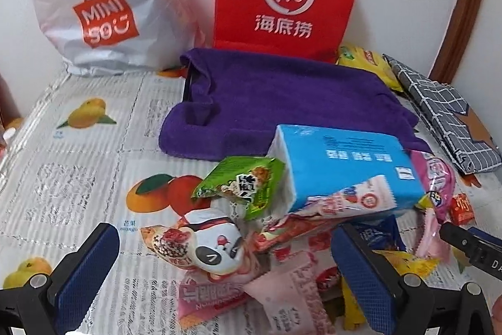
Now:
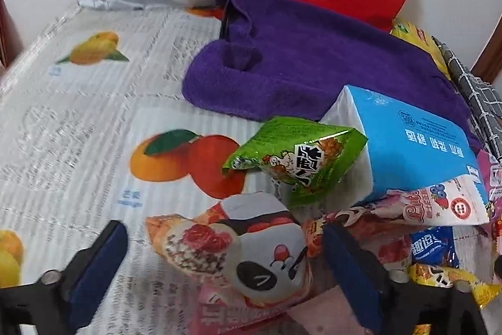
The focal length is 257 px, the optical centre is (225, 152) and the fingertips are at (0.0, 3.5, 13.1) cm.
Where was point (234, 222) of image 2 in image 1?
[193, 225]
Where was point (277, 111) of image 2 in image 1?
[229, 152]
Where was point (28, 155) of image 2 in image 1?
[47, 201]
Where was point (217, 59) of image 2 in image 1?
[181, 118]
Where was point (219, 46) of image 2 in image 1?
[182, 107]
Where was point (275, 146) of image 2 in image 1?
[223, 178]
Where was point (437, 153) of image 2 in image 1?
[359, 163]
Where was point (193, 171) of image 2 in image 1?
[172, 202]
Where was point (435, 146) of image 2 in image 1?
[358, 158]
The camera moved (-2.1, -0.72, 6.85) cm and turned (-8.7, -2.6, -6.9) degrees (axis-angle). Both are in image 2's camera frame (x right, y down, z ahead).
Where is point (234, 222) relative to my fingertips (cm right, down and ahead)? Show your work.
Same point in image 1: (193, 225)
Lens distortion: small
Without the rotation = (193, 225) rotated by (8.7, 2.6, 6.9) degrees = (200, 181)
Shift in y = 181 − 222 = -41 px
Pixels from centre = 181 − 152 = 29 px
Depth = (focal length × move down − pixels from centre × move ahead) ÷ shift = (257 × (-0.72) − 29 × 6.85) ÷ (-41) = (-185.04 − 198.65) ÷ (-41) = -383.69 ÷ (-41) = 9.4 cm
Right of the camera = (x − centre x) × depth ÷ focal length = (234 − 225) × 9.4 ÷ 257 = 0.3 cm
Down from the camera = (y − centre y) × depth ÷ focal length = (222 − 152) × 9.4 ÷ 257 = 2.6 cm
Offset = (right, down, depth) − fingertips = (0.3, 2.6, 9.4) − (0.0, 3.5, 13.1) = (0.3, -0.9, -3.7) cm
Would the fingertips close on that exact spot? no
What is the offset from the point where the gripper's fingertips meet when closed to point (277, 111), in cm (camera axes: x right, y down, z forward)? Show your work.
Same point in image 1: (229, 152)
Lens distortion: small
Without the rotation = (229, 152) rotated by (8.7, 2.6, 6.9) degrees = (243, 114)
Shift in x = 243 − 277 = -34 px
Pixels from centre = 243 − 225 = 18 px
Depth = (focal length × move right − pixels from centre × move ahead) ÷ shift = (257 × (-2.1) − 18 × 6.85) ÷ (-34) = (-539.7 − 123.3) ÷ (-34) = -663 ÷ (-34) = 19.5 cm
Right of the camera = (x − centre x) × depth ÷ focal length = (277 − 225) × 19.5 ÷ 257 = 3.9 cm
Down from the camera = (y − centre y) × depth ÷ focal length = (111 − 152) × 19.5 ÷ 257 = -3.1 cm
Offset = (right, down, depth) − fingertips = (3.9, -3.1, 19.5) − (0.0, 3.5, 13.1) = (3.9, -6.6, 6.4) cm
Would the fingertips close on that exact spot? no
